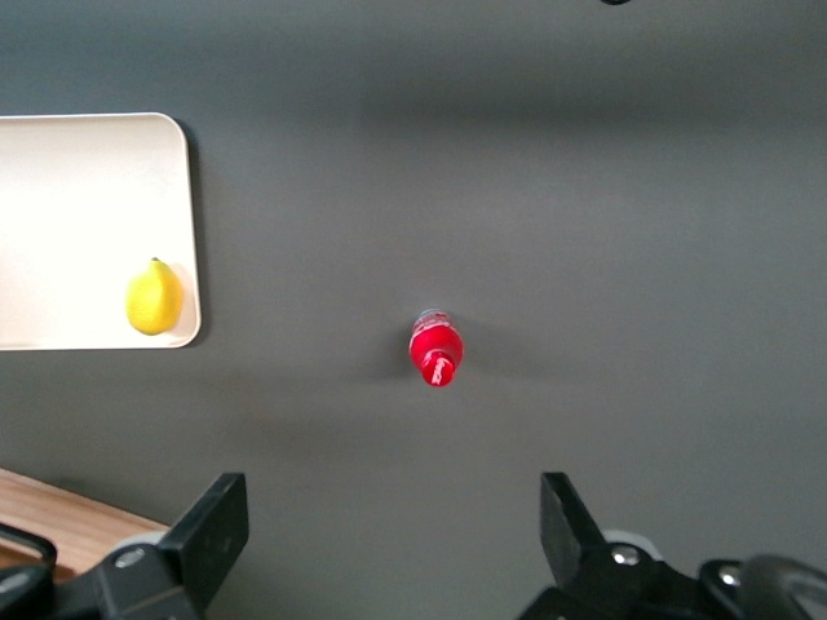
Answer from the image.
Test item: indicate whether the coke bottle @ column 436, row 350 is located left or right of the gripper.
right
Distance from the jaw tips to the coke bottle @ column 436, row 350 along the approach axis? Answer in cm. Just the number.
26
